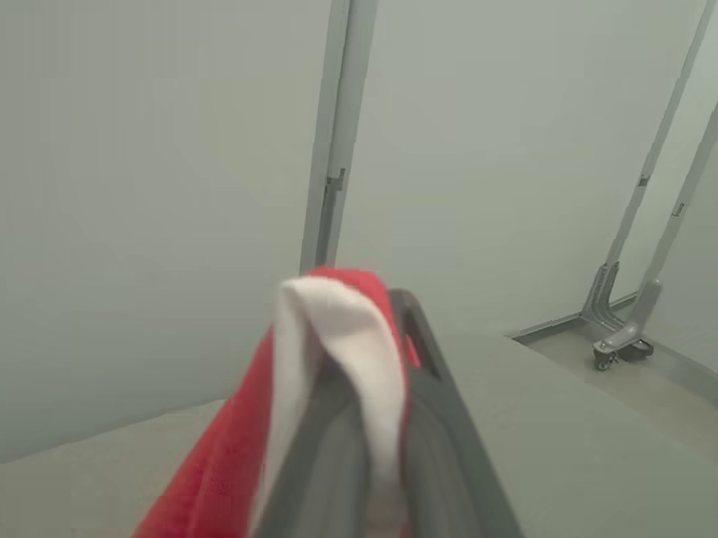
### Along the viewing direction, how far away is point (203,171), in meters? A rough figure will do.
Depth: 0.60 meters.

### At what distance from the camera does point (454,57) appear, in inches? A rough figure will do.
Close to 30 inches.

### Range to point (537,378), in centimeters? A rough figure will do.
54 centimeters, roughly.

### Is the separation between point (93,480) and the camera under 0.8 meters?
yes

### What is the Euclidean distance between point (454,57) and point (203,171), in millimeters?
My estimate is 424 millimeters.

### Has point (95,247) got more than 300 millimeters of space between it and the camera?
yes

